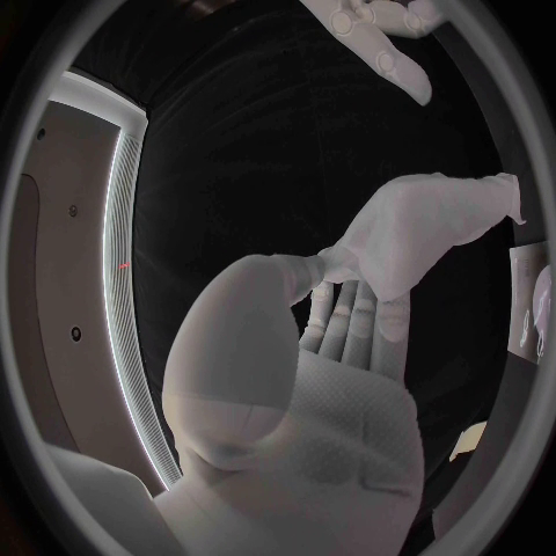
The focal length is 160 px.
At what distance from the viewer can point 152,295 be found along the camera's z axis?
2.796 feet

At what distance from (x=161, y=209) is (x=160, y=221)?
62mm

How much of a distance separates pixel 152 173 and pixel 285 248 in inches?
42.39

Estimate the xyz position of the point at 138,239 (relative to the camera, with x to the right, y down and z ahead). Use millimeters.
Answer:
(-1066, -243, 900)

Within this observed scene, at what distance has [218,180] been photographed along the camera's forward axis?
23.43 inches

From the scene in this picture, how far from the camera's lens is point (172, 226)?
72.0cm

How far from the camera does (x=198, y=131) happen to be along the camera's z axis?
62.8cm

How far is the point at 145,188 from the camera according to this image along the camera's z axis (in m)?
0.838

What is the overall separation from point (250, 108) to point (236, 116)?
7.1 centimetres

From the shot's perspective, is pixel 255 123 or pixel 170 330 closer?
pixel 255 123

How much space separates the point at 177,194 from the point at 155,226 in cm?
26.7

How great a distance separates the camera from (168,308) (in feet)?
2.567

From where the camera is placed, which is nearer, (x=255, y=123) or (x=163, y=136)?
(x=255, y=123)

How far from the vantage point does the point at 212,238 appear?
0.619 meters

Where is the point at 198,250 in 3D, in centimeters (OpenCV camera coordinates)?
(-36.6, -10.3, 65.3)

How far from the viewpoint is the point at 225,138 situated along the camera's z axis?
22.54 inches

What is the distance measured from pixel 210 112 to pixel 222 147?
0.801 feet

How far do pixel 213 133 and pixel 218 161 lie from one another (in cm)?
14.7

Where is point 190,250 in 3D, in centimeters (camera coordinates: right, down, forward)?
(-42.2, -10.9, 67.4)

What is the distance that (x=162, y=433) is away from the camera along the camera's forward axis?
1090 millimetres
